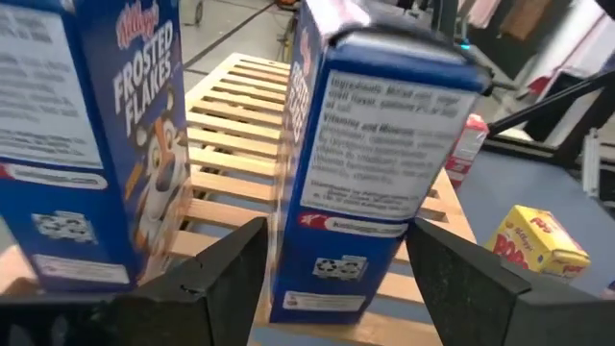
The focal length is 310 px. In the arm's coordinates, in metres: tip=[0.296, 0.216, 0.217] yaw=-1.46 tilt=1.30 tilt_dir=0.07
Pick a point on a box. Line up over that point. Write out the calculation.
Box: at (94, 188)
Going straight down, the gripper lands at: (338, 230)
Gap right in the picture ≈ -0.079 m
Gap up in the picture ≈ -0.003 m
Picture right, in the arm's axes = (cos(yaw), sin(yaw)) = (cos(-1.46), sin(-1.46)) = (0.111, -0.994)
Picture up, in the arm's axes = (-sin(yaw), cos(yaw)) = (0.994, 0.111)
Move = gap right * picture right + gap up * picture up = -0.079 * (0.111, -0.994) + (-0.003) * (0.994, 0.111) = (-0.012, 0.078) m
Target = tip + move = (0.296, 0.216) + (-0.012, 0.078) = (0.284, 0.294) m
Length of the move = sqrt((-0.012)^2 + 0.078^2) = 0.079 m
Lined up before moving (within 0.02 m)? 0.079 >= 0.02, so no
